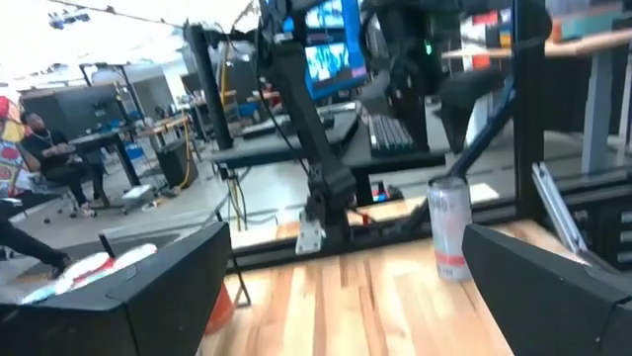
the tall silver can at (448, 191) lateral side relative to the gripper = right
the tall silver can z distance from camera (centimeters) = 44
